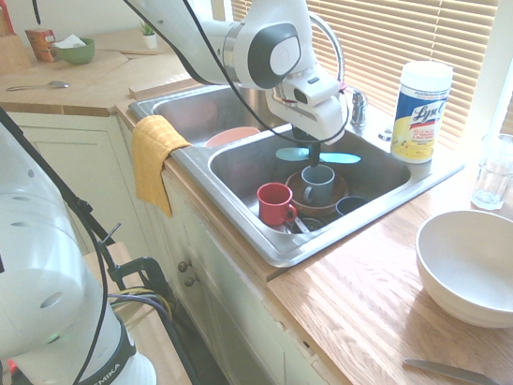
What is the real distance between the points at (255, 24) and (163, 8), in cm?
11.9
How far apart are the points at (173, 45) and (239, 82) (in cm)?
10.7
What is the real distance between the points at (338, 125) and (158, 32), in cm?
30.6
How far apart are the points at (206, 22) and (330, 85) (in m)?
0.214
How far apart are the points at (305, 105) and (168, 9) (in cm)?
24.8
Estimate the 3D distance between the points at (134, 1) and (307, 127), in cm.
34.0
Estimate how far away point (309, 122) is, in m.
0.660
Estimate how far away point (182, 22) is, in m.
0.510
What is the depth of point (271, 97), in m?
0.732
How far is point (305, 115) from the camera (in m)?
0.658
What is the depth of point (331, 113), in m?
0.609
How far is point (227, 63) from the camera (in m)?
0.520
